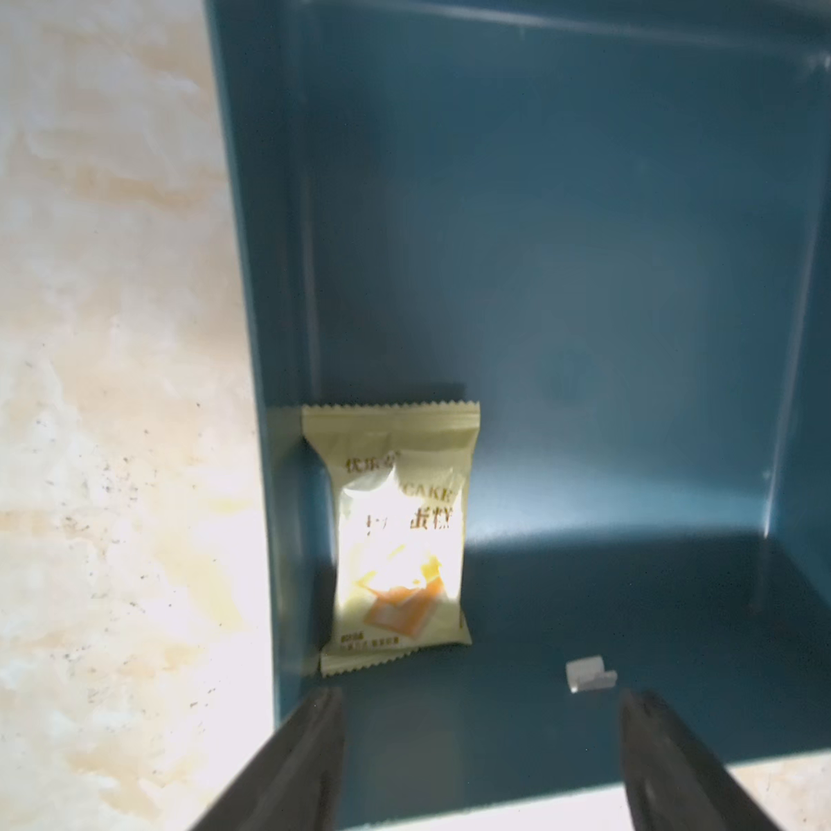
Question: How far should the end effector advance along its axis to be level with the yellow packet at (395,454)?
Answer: About 3.4 inches

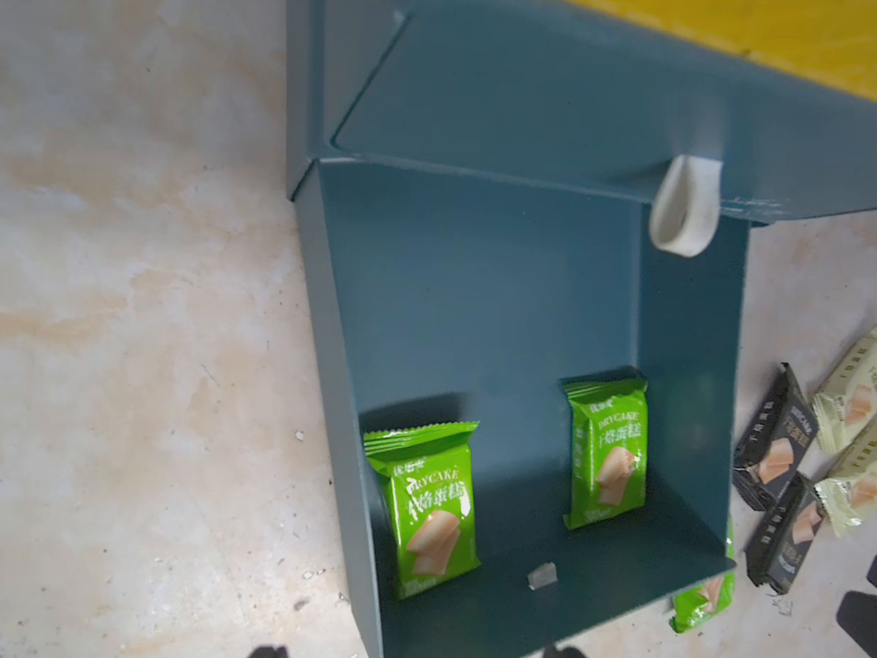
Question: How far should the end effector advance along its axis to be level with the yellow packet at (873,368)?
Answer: About 9.9 inches

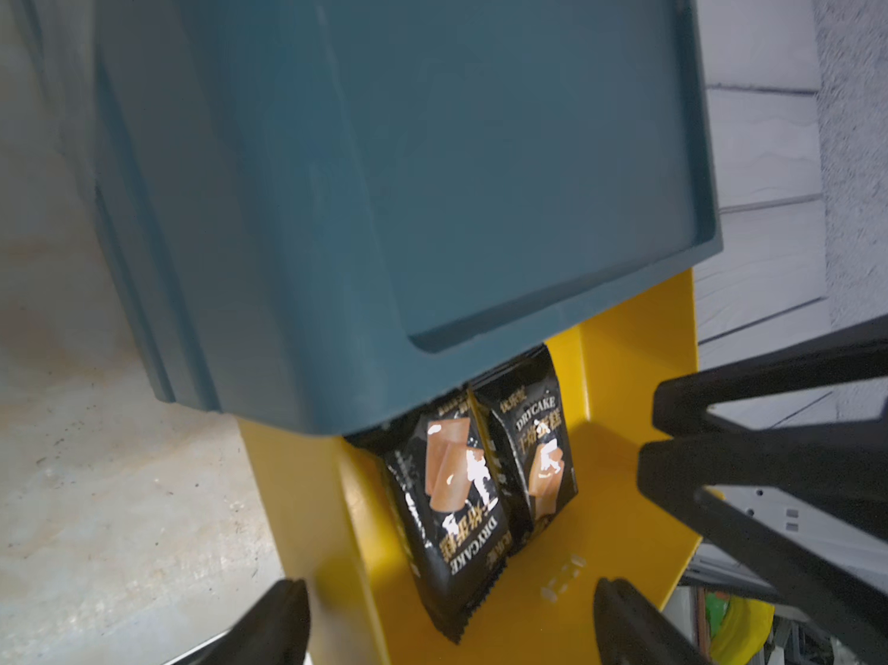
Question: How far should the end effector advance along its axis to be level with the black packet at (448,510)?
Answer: About 1.6 inches

